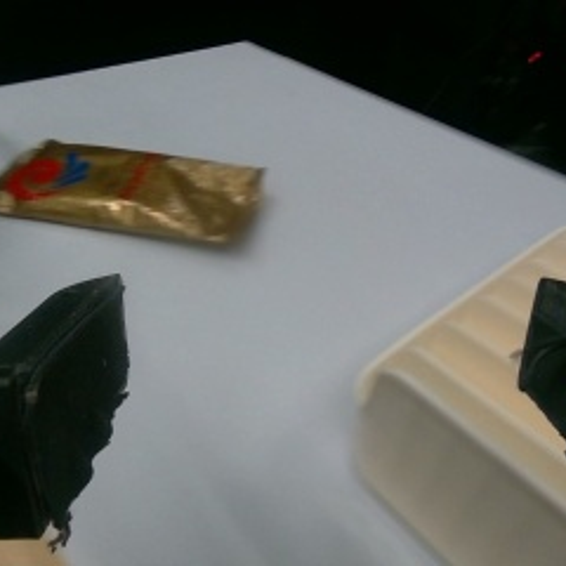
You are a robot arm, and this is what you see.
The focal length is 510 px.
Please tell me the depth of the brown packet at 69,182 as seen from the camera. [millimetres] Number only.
378
